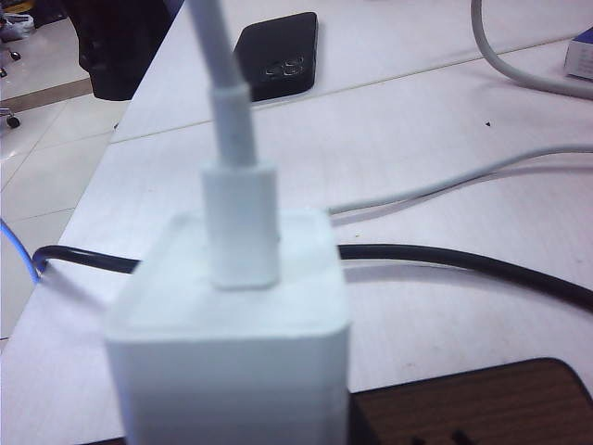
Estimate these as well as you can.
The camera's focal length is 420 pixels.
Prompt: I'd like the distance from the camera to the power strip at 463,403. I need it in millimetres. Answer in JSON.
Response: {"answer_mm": 120}

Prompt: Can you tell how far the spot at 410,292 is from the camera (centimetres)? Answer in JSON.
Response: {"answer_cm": 19}

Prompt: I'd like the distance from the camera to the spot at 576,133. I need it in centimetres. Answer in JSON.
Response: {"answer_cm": 24}

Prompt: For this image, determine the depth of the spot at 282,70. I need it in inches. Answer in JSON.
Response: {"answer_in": 15}

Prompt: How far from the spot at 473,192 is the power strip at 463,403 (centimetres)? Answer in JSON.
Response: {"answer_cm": 13}

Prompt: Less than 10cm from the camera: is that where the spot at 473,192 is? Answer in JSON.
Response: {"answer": false}

